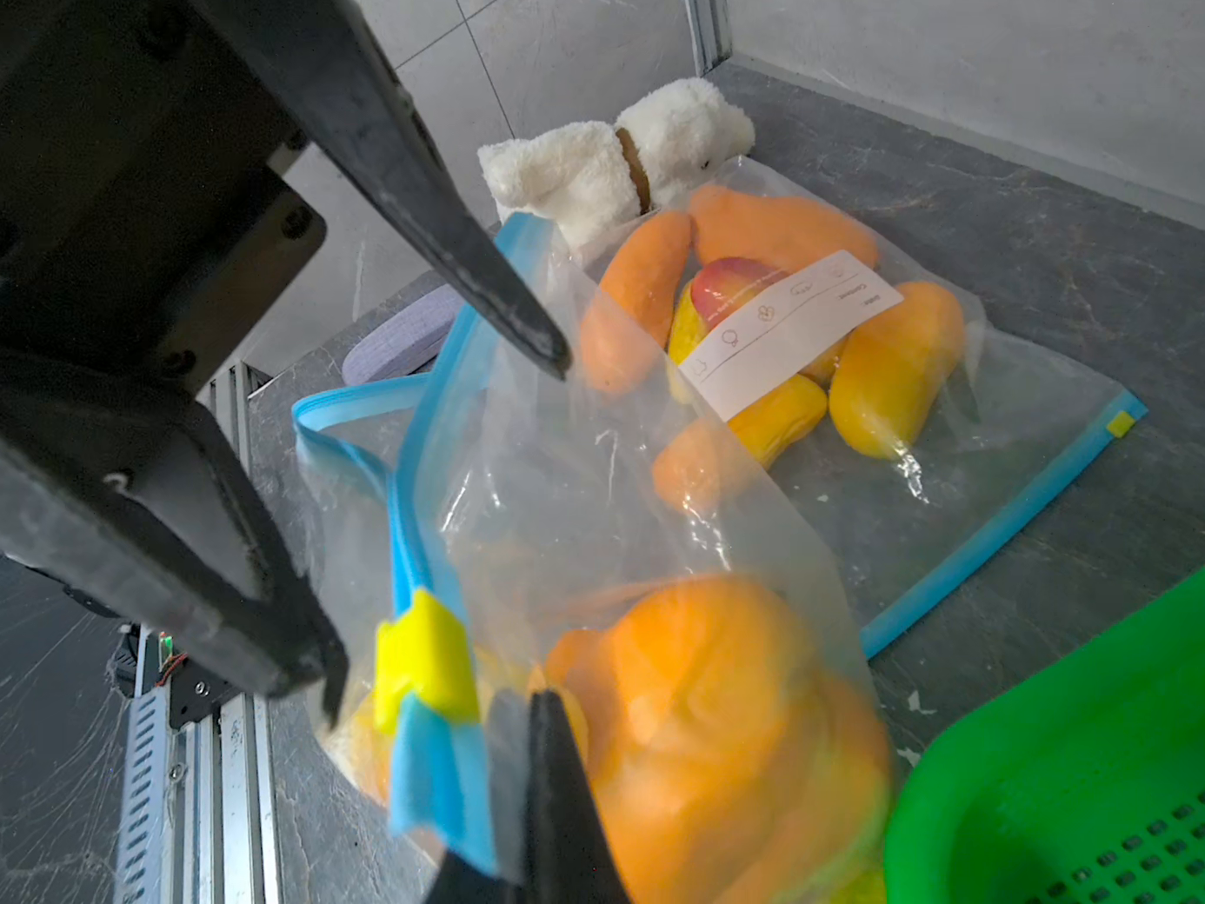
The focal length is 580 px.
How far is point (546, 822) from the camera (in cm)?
6.6
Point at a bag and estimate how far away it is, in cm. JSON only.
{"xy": [975, 420], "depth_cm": 33.5}
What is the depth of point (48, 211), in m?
0.092
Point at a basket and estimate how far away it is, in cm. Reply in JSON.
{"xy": [1189, 767], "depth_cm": 23.1}
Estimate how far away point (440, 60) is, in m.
0.659
